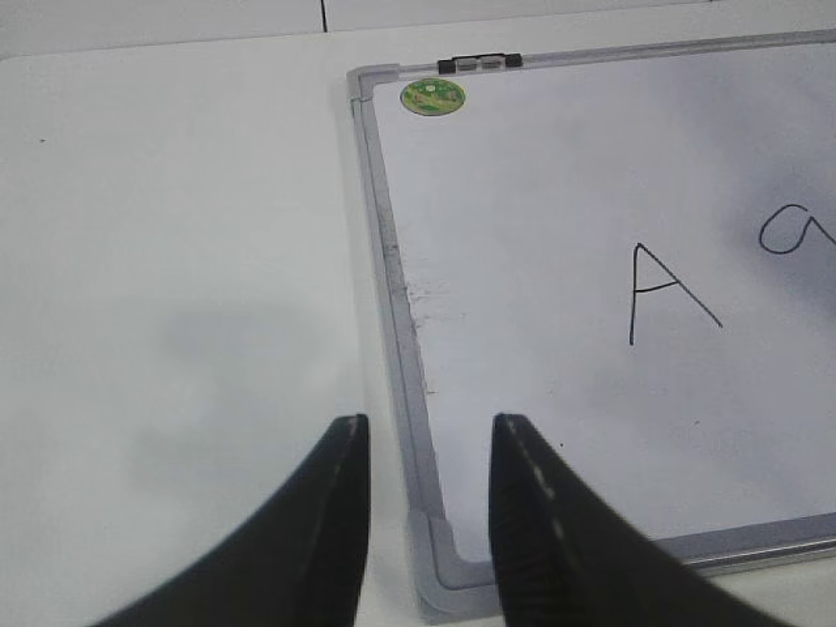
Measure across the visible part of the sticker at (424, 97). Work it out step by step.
Real size ≈ 5.3 cm
Edge pixels: (401, 97), (464, 97)
Apparent size = 464 - 401 = 63 px
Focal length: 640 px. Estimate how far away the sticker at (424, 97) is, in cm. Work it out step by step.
Depth = focal length * real size / apparent size = 640 * 5.3 / 63 = 53.8 cm
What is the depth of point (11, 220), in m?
0.455
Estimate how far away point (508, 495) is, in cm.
9.9
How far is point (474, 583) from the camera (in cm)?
29.3
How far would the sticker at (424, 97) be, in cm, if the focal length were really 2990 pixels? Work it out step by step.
Depth = focal length * real size / apparent size = 2990 * 5.3 / 63 = 251.5 cm
